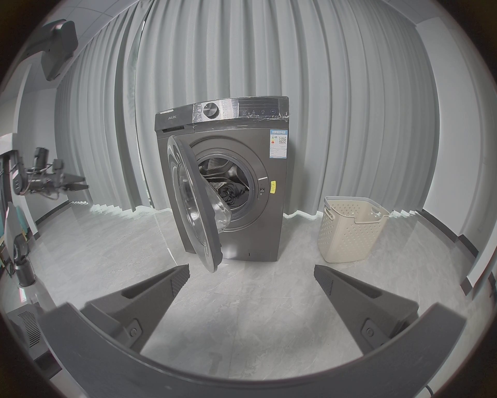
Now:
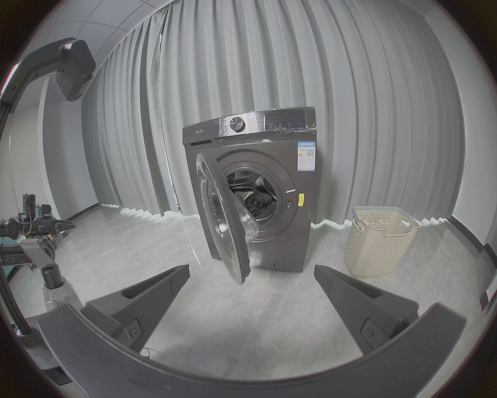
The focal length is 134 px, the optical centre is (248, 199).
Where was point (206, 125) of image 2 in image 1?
[179, 111]
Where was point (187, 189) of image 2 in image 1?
[159, 182]
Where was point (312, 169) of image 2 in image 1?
[284, 156]
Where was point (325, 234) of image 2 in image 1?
[298, 225]
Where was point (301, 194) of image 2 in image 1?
[273, 182]
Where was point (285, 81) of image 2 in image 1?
[262, 74]
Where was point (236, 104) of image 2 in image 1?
[212, 93]
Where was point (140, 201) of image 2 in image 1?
[111, 196]
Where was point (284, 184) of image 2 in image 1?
[256, 171]
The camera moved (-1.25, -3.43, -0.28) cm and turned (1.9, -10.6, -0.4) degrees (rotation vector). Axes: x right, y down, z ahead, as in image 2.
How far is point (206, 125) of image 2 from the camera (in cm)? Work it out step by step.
Match in image 1: (179, 111)
Lens distortion: too large to triangulate
Depth by eye: about 52.4 cm
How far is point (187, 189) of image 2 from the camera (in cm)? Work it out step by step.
Match in image 1: (159, 182)
Lens distortion: too large to triangulate
Depth by eye: about 141.3 cm
